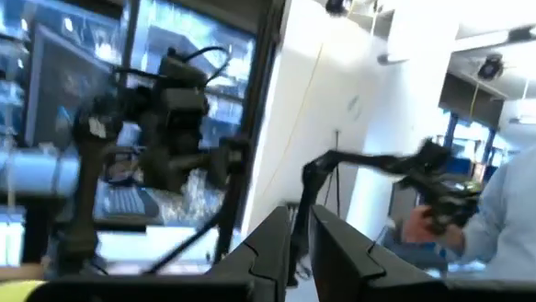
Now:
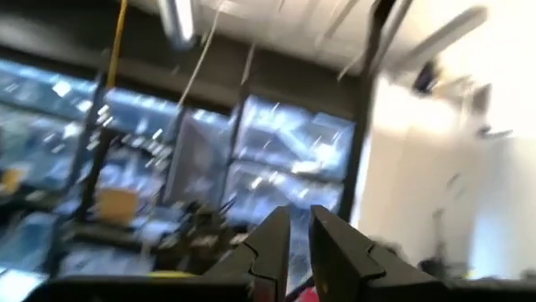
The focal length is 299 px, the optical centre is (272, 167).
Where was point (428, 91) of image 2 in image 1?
[343, 9]
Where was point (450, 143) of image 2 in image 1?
[356, 65]
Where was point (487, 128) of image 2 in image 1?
[386, 55]
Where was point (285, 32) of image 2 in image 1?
out of view
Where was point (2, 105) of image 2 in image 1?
out of view
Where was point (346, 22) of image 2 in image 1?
out of view
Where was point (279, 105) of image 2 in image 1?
[182, 5]
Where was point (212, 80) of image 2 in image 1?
out of view
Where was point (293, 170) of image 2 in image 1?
hidden
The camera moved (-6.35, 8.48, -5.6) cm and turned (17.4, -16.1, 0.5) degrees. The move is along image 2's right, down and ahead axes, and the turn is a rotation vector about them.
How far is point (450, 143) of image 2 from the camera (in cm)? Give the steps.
In image 1: (356, 65)
Lens distortion: small
With the camera's turn undone = (356, 65) rotated by (-17.4, 16.1, -0.5) degrees = (449, 152)
Parallax in y = 152 - 143 = 9 px, too small to triangulate
Depth ≈ 249.3 cm
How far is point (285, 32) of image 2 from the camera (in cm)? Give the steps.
In image 1: out of view, so can't triangulate
Depth ≈ 274.3 cm
